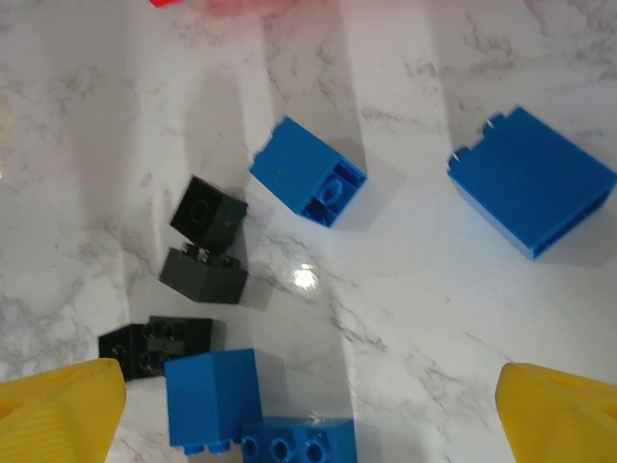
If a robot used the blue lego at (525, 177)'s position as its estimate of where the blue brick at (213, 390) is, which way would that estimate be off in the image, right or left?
Right.

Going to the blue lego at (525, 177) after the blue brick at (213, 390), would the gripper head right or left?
Right.

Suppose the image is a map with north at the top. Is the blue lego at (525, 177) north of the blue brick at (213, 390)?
Yes.

